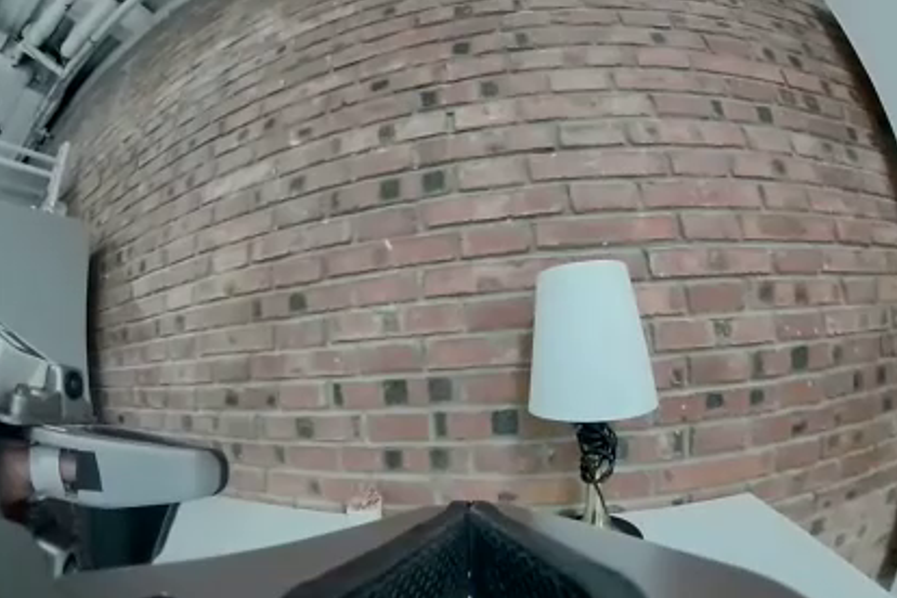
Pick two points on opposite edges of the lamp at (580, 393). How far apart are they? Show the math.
Real span ≈ 14.0 cm
Edge pixels: (531, 393), (655, 393)
Span in the image = 655 - 531 = 124 px
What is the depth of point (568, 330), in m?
0.35
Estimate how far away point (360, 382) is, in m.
0.56
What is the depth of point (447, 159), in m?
0.53
